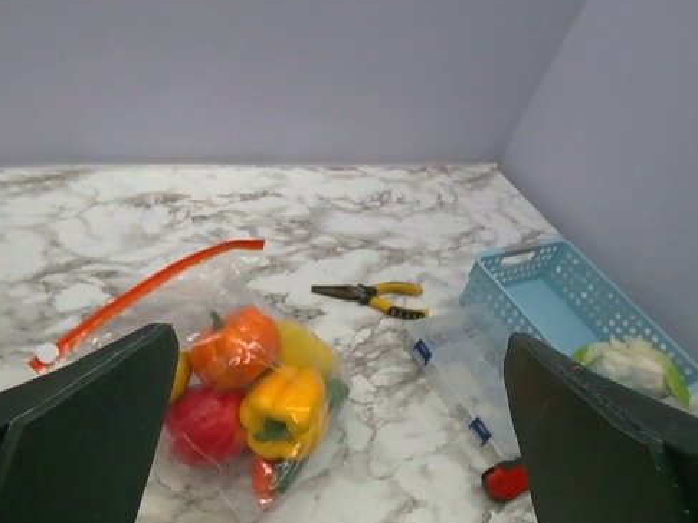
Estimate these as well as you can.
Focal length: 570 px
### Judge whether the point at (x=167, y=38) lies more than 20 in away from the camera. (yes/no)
Yes.

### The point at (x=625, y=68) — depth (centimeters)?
96.4

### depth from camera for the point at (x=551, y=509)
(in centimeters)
10.9

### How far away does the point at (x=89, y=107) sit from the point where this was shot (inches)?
30.3

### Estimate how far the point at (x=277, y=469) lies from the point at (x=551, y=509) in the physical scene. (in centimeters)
43.0

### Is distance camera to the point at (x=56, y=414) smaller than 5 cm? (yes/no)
No.

